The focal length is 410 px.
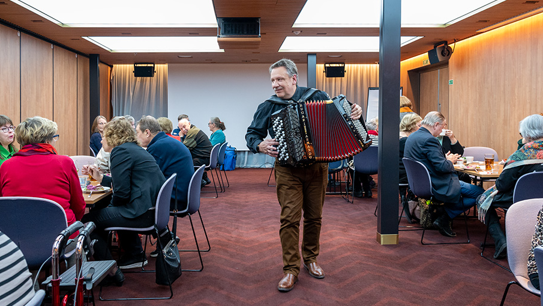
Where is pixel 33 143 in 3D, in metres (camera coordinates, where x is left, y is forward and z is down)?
(1.50, 2.57, -0.06)

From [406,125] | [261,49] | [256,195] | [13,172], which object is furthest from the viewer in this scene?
[261,49]

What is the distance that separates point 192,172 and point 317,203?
50.3 inches

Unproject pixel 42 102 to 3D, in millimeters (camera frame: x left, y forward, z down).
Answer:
(4220, 7528, -930)

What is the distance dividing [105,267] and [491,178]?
365cm

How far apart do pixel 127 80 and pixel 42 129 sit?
31.1 ft

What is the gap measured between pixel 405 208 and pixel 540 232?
11.3 ft

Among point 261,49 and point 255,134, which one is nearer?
point 255,134

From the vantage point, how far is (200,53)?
369 inches

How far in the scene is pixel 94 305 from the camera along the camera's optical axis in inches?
95.8

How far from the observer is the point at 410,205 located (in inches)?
196

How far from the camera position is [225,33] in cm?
619

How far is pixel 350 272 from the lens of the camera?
331 centimetres

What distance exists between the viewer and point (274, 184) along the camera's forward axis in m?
8.24

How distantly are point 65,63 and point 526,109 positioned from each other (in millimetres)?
8554

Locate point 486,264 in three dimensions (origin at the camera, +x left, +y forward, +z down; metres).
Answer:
(-1.84, 3.51, 0.95)

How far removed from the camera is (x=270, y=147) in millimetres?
2656

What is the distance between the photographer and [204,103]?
1124 centimetres

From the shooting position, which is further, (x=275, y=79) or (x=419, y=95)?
(x=419, y=95)

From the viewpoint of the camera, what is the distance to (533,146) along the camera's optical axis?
335 centimetres

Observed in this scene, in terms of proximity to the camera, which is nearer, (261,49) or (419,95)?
(261,49)

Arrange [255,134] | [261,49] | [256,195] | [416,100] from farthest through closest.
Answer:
[416,100] > [261,49] > [256,195] > [255,134]

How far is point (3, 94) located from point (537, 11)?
26.3ft
